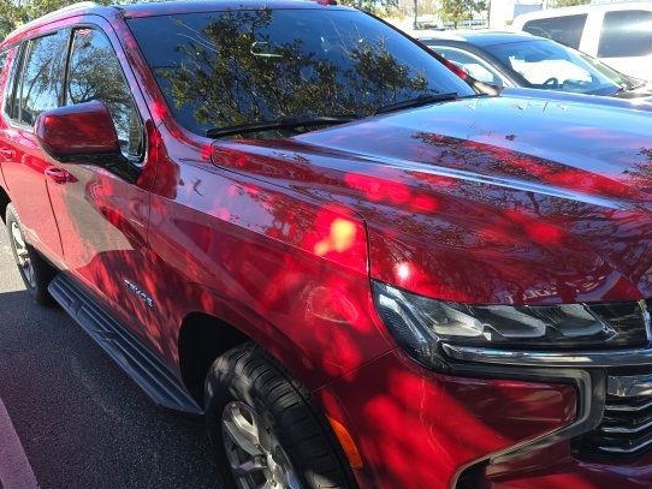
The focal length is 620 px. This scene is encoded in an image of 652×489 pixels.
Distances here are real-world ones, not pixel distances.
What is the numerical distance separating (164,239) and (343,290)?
3.01 feet

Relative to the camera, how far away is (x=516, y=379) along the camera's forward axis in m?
1.31

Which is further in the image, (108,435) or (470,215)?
(108,435)

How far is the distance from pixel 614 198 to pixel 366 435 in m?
0.84

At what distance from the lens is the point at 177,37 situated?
2664 millimetres

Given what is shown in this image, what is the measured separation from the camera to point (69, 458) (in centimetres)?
279

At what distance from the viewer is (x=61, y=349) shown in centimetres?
381

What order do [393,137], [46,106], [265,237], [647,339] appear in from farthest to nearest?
[46,106]
[393,137]
[265,237]
[647,339]

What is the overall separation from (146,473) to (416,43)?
2.63 m

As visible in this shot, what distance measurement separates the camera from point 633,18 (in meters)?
7.78

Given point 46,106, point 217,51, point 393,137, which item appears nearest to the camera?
point 393,137

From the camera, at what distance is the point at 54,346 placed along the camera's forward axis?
3841 mm

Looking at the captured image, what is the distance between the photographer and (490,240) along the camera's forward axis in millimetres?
1390

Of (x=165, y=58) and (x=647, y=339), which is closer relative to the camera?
(x=647, y=339)

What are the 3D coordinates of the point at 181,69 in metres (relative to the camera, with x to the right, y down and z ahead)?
(-0.59, -0.72, 2.51)

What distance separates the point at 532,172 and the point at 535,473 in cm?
83

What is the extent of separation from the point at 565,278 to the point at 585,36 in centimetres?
796

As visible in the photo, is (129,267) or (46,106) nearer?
(129,267)

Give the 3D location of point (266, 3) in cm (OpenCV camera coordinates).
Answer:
(-31, -125, 319)

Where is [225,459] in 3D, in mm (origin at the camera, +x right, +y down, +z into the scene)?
(-363, 777, 2230)

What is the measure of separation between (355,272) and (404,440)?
0.39 metres

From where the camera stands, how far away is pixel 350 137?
7.25ft

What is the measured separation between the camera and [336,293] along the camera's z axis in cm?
150
